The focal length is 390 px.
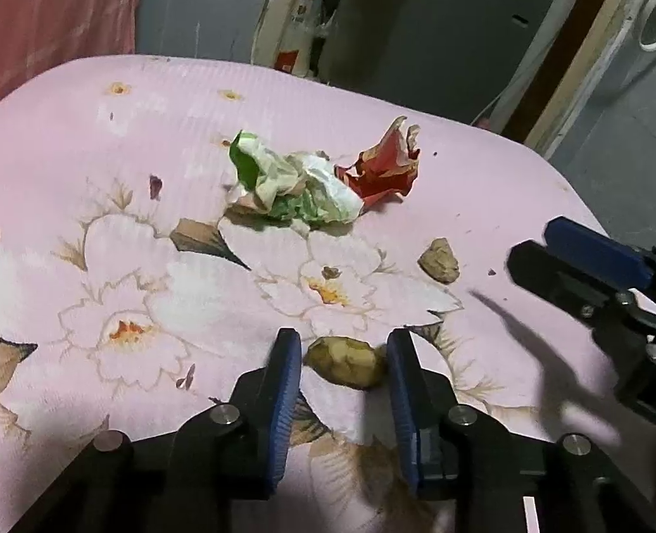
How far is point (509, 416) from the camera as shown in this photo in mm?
116

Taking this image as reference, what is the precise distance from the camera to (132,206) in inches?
5.30

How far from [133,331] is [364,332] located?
74mm

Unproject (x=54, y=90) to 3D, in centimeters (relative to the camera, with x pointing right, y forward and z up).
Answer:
(-16.0, 16.6, 9.8)

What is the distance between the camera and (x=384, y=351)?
12.4 cm

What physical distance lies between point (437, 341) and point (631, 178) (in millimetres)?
923

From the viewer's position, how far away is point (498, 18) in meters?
0.906

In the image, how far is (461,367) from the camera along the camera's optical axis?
12.7 cm

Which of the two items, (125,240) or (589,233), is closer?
(125,240)

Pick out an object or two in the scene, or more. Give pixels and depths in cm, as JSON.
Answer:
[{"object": "brown peel scrap", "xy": [346, 361], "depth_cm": 11.6}, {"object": "pink floral cloth", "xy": [40, 170], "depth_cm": 12.8}]

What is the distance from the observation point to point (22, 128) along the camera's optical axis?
0.142m

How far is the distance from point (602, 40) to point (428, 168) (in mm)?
826

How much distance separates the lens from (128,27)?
39.4 centimetres

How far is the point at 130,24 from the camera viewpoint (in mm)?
392

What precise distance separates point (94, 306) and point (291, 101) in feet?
0.613

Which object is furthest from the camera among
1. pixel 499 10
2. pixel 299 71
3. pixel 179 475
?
pixel 299 71

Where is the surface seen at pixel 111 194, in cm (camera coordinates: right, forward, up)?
(-8.5, 13.4, 2.7)

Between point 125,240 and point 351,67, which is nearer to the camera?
point 125,240
